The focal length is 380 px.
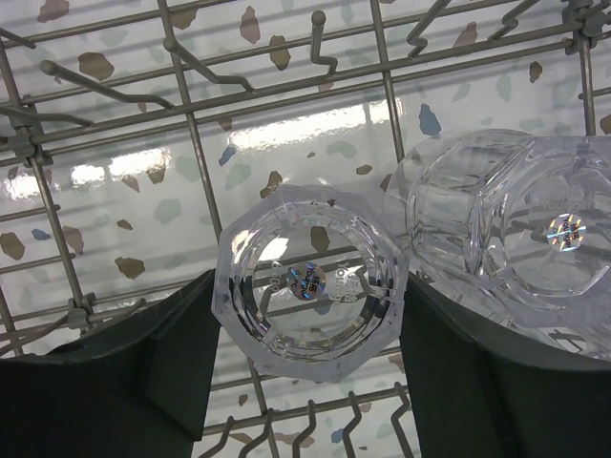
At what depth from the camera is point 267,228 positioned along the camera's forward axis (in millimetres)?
125

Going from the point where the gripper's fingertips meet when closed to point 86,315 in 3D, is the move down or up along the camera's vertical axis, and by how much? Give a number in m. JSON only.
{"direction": "down", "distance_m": 0.027}

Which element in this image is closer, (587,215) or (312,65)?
(587,215)

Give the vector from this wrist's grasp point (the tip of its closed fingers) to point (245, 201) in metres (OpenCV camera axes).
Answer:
(-0.042, -0.039, 0.095)

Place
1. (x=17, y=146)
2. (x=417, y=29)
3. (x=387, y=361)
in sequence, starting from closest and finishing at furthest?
(x=387, y=361)
(x=17, y=146)
(x=417, y=29)

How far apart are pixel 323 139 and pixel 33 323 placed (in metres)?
0.233

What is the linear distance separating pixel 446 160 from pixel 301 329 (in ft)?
0.312

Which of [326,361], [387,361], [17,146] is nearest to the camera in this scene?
[387,361]

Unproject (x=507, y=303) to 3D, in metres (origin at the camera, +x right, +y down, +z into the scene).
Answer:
(0.066, 0.023, 0.126)

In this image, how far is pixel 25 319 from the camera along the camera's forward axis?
253 mm

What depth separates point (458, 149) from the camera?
6.22 inches

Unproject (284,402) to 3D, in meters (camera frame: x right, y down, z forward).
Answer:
(-0.021, 0.121, 0.271)

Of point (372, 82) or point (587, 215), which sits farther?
point (372, 82)

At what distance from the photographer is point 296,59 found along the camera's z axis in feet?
0.755

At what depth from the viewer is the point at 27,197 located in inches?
9.44

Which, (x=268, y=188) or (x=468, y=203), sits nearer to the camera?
(x=468, y=203)

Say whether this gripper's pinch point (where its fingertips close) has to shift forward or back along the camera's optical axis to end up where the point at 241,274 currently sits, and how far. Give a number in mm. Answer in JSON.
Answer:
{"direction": "back", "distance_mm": 25}

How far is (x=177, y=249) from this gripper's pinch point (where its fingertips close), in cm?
13.4

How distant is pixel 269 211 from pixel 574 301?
4.25 inches

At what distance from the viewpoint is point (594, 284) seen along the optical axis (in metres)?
0.126

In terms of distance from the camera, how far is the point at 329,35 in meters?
0.228

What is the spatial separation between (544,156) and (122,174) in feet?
0.757

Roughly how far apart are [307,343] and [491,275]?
0.065m

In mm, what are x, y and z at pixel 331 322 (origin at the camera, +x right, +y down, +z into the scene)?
(6, 28, 121)

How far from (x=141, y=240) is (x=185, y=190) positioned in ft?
0.149

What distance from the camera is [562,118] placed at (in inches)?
9.50

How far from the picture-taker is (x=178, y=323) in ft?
0.313
